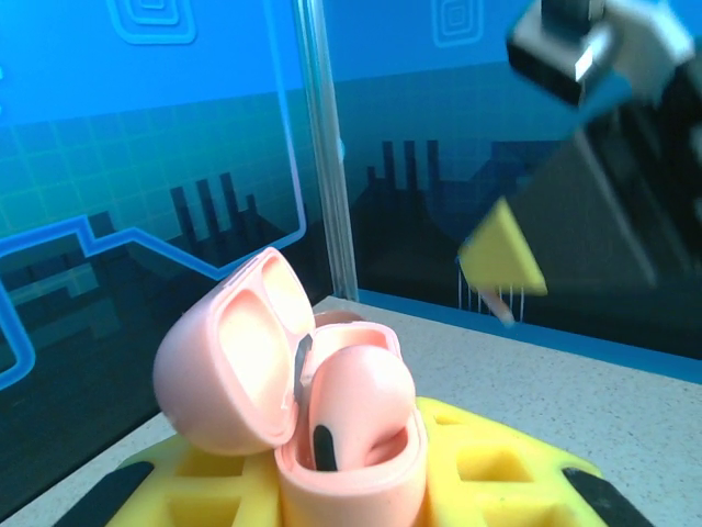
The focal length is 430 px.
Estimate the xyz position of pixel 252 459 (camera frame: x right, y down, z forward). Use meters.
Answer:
(-0.014, 0.028, 0.061)

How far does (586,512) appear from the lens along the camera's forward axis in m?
0.051

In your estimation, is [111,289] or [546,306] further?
[546,306]

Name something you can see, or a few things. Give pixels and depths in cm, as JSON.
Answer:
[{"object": "open salmon-pink charging case", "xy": [353, 500], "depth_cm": 5.0}]

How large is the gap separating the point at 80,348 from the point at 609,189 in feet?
1.896

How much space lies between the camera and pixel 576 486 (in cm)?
5.6

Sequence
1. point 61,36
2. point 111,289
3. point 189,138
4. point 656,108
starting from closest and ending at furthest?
point 656,108, point 61,36, point 111,289, point 189,138

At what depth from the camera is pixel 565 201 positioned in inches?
5.94

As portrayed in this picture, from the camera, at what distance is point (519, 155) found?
62.8 centimetres

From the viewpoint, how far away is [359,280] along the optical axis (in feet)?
3.005

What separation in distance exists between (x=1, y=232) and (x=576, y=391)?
2.283 feet

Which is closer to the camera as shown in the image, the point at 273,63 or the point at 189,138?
the point at 189,138

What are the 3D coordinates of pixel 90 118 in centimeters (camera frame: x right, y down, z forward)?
(-30.6, -17.0, 49.7)

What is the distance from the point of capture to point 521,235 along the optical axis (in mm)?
158

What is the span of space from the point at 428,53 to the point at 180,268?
491 mm

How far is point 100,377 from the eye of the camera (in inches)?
21.38

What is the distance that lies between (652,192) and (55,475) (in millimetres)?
655

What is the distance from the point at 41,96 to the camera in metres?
0.456
